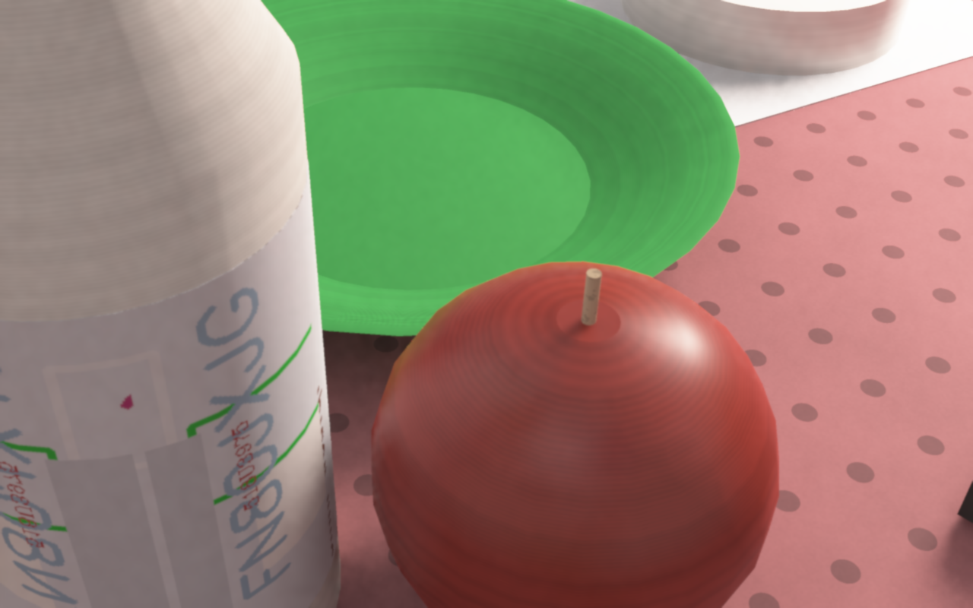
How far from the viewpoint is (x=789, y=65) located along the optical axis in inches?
15.76

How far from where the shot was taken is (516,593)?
187 millimetres

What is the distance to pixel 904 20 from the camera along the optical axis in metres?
0.425

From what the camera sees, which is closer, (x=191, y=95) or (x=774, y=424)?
(x=191, y=95)

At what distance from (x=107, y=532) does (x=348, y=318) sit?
0.102 metres

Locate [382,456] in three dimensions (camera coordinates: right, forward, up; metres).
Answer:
(-0.018, 0.204, -0.027)

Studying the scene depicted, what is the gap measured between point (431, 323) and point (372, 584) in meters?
0.061

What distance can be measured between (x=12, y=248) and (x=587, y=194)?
21.7 cm

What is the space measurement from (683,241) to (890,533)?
0.277 feet

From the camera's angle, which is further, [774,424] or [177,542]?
[774,424]

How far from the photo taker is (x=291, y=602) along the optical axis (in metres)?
0.209

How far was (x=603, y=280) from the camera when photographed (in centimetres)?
20.7

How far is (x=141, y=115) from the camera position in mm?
139

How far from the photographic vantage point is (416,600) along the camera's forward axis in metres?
0.235

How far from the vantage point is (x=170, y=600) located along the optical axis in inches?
7.39

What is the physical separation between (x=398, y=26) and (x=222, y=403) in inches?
9.70

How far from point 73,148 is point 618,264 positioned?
0.175 metres

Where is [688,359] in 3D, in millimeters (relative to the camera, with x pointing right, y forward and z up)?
(34, 194, -9)

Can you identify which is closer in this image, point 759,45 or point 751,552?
point 751,552

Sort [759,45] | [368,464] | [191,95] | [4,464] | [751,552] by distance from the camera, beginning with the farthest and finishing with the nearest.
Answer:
1. [759,45]
2. [368,464]
3. [751,552]
4. [4,464]
5. [191,95]

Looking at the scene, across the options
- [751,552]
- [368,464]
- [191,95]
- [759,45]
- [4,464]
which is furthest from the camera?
[759,45]

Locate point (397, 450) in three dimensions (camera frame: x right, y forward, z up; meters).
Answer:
(-0.015, 0.198, -0.025)

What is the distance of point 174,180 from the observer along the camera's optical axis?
142 mm
